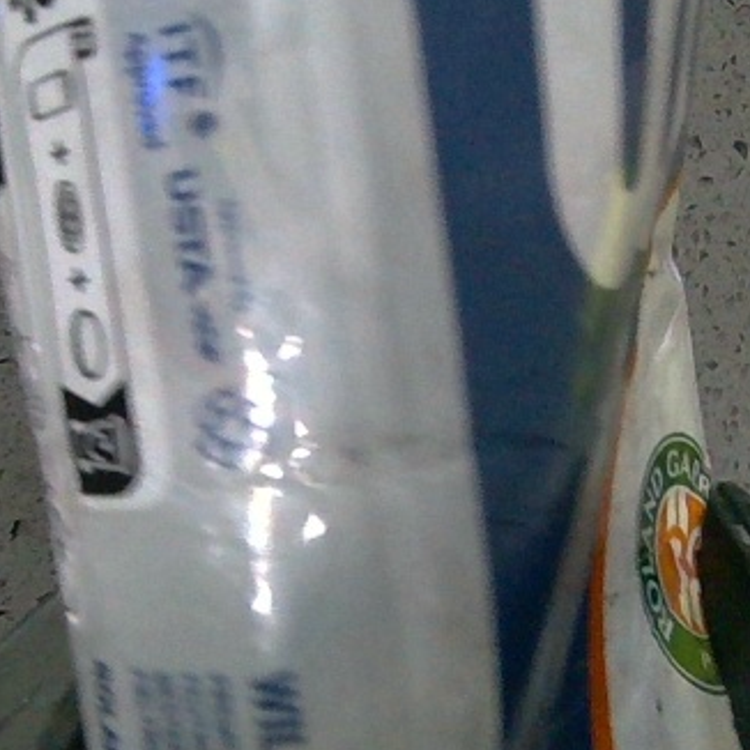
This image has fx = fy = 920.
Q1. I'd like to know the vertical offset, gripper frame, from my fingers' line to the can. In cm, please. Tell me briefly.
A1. Just 3.9 cm up.

